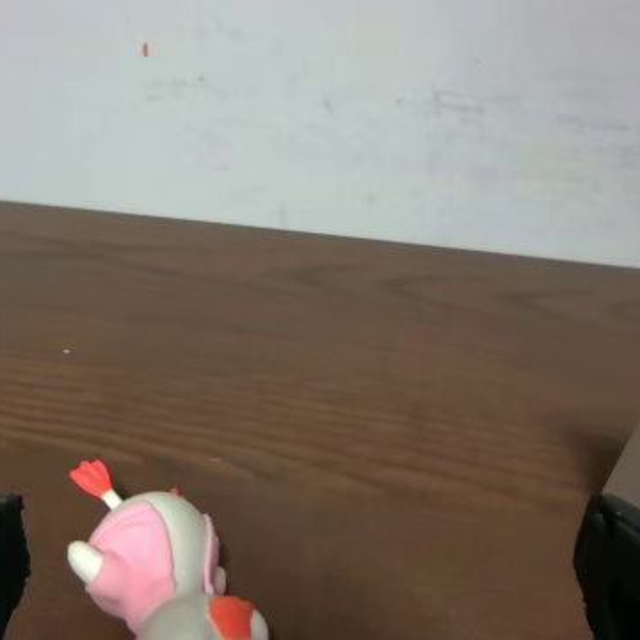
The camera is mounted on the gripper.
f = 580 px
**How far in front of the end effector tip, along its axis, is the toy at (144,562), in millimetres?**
86

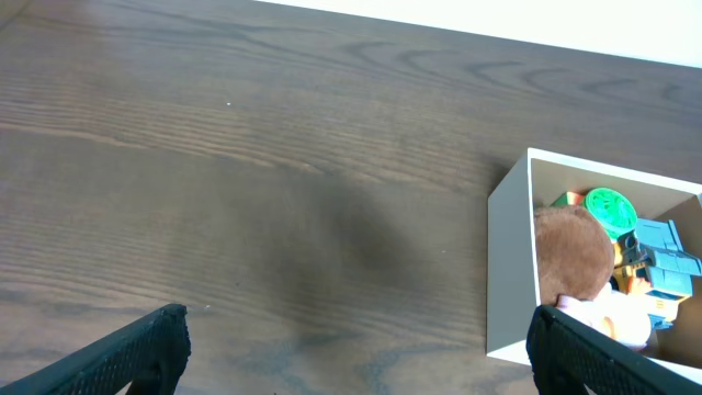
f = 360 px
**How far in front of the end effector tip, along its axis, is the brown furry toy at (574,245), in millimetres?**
190

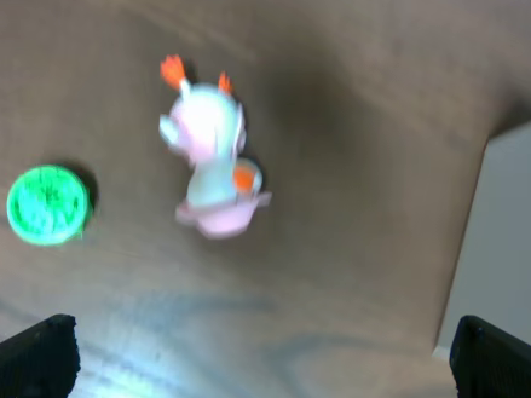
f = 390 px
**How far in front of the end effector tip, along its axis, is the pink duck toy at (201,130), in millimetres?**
188

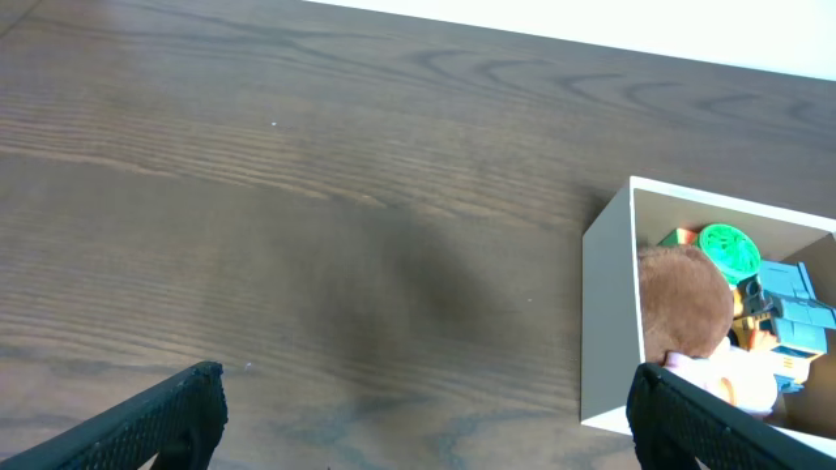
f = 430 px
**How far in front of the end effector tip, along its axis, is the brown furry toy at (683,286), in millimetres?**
192

